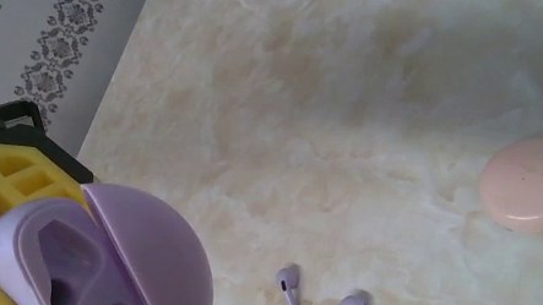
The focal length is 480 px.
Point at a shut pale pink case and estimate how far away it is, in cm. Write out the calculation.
Position in the image: (536, 183)
Opposite edges: (535, 139), (535, 232)
Size in pixels = 232 - 139 = 93 px
Actual size ~ 4.8 cm
Distance = focal length * actual size / size in pixels = 480 * 4.8 / 93 = 24.8 cm
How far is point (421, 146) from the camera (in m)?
0.312
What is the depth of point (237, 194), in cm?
42.8
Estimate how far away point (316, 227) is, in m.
0.350
